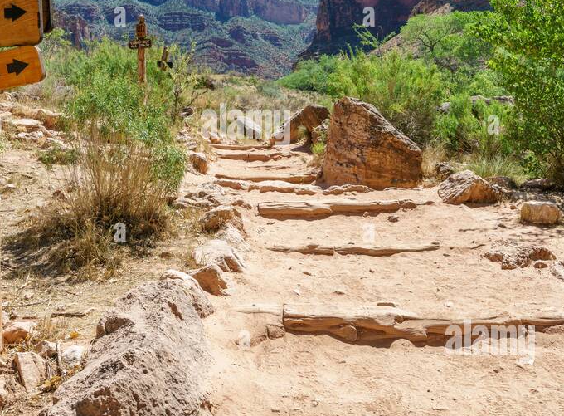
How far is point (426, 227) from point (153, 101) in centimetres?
351

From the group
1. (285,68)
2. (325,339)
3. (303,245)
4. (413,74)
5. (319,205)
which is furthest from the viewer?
(285,68)

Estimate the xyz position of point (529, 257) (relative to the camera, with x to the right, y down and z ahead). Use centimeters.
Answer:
(201, 39, 435)

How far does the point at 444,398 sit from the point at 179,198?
3.84m

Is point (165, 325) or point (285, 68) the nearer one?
point (165, 325)

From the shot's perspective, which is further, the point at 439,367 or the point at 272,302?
the point at 272,302

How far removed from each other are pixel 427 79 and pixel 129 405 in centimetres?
928

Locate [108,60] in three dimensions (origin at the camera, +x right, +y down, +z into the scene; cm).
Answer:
(-370, -314, 1028)

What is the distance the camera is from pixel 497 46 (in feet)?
22.4

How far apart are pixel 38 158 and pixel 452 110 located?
293 inches

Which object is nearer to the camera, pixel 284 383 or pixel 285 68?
pixel 284 383

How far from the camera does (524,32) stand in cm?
639

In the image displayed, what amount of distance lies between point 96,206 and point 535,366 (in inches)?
143

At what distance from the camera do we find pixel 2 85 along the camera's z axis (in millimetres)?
2309

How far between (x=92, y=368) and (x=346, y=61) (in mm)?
13103

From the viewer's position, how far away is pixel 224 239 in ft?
15.0

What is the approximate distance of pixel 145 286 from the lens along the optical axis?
300 cm

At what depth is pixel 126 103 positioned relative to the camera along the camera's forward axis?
203 inches

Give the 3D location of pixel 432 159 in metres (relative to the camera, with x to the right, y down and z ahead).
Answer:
(2.38, -0.79, 8.24)

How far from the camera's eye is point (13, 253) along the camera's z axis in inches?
167

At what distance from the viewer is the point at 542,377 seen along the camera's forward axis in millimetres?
2872

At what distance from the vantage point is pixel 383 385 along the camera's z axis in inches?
108

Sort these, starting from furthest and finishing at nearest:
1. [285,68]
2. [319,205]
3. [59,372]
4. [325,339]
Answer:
[285,68] > [319,205] > [325,339] > [59,372]
